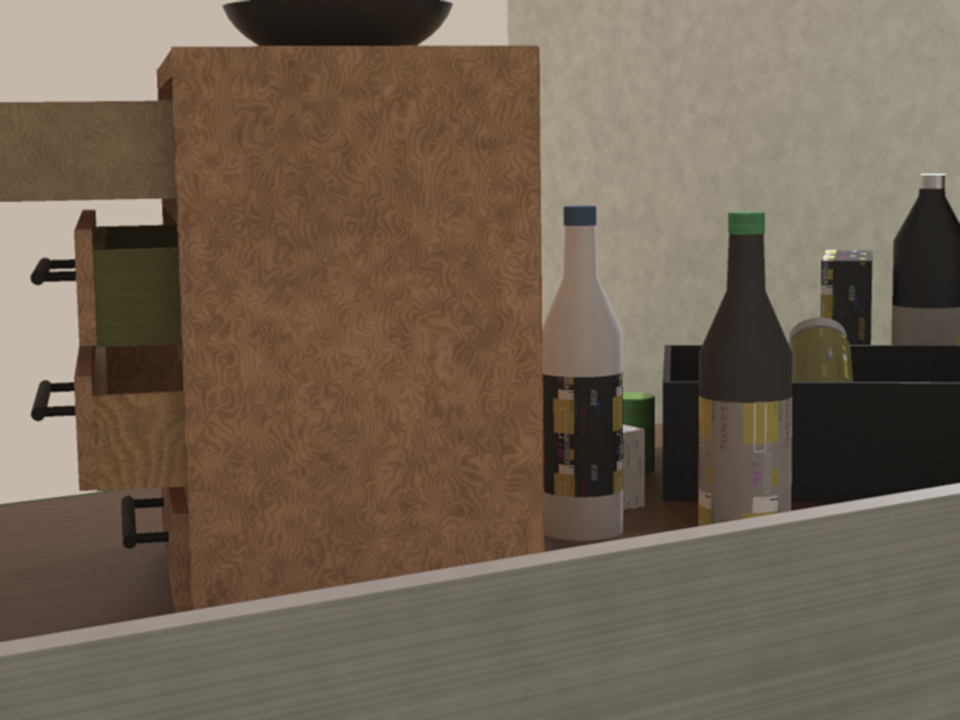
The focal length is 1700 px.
**i need the depth for pixel (605, 69)
Use cm. Tell me briefly.**
679 centimeters or so.

**Tell me which of pixel (795, 687) and the bowl @ (337, 21) sits nearer to the lens. Tell me briefly.**
Pixel (795, 687) is closer.

**For this image, determine the depth of the bottle @ (745, 391). Use cm. Tell me briefly.**
That's 136 centimeters.

**Depth to pixel (496, 525), please. Use cm. Tell me briefly.**
Looks like 124 centimeters.

